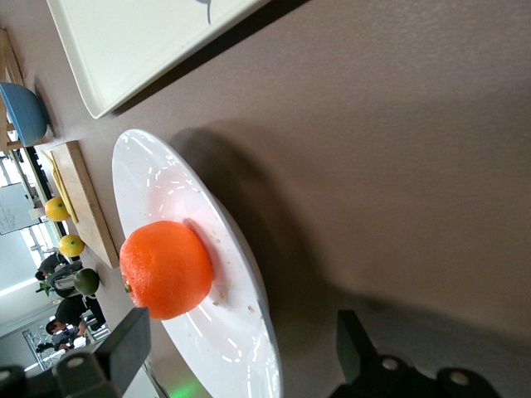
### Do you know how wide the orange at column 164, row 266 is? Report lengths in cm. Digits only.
6.0

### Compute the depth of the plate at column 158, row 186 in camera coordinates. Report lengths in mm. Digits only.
240

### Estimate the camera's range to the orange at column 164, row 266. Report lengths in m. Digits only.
0.211

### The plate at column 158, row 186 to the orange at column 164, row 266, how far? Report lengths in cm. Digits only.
6.3

